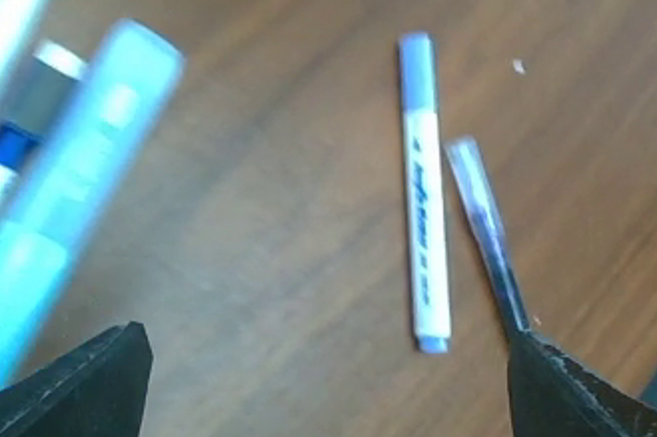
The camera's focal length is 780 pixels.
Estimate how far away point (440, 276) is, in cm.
30.0
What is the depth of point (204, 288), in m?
0.258
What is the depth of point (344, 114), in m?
0.294
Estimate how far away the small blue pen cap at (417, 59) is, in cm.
30.8
